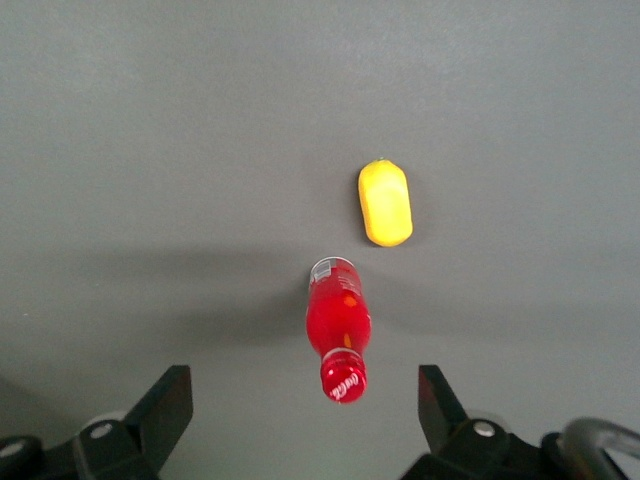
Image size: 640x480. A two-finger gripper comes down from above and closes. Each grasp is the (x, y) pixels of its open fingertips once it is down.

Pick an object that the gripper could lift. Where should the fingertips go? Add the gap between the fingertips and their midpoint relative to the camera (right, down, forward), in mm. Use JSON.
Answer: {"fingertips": [[349, 208], [413, 196]], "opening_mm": 63, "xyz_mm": [55, -36, 373]}

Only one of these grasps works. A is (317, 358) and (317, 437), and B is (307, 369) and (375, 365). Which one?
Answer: B

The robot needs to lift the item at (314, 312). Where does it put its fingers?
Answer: [[303, 362], [376, 342]]

